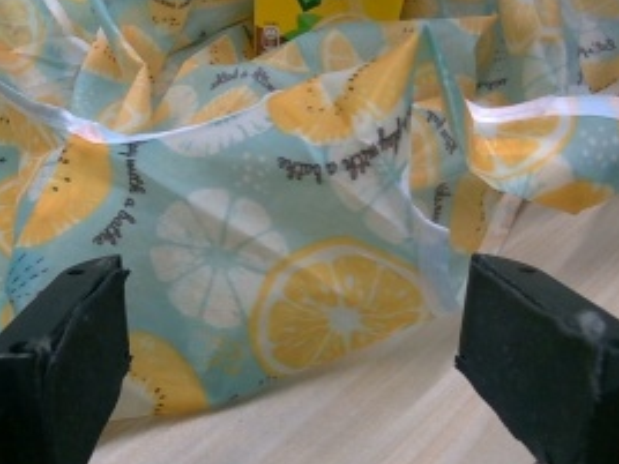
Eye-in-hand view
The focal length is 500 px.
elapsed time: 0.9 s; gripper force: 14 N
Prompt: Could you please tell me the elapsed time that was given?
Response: The elapsed time is 0.9 s.

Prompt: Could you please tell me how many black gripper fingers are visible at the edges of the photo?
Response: There are two black gripper fingers visible.

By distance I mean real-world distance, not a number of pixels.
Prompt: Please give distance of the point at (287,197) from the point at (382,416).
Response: 7.1 cm

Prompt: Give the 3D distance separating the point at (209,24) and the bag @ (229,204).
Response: 15.4 cm

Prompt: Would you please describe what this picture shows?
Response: A light blue fabric item with a yellow and white fruit pattern and white trim lies on a pale wood-look surface between two black gripper fingers, with part of a yellow and green item visible at the top.

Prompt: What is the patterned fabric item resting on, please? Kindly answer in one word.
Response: Table

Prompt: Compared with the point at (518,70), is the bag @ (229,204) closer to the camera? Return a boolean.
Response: true

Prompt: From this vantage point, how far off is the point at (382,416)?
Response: 15.0 cm

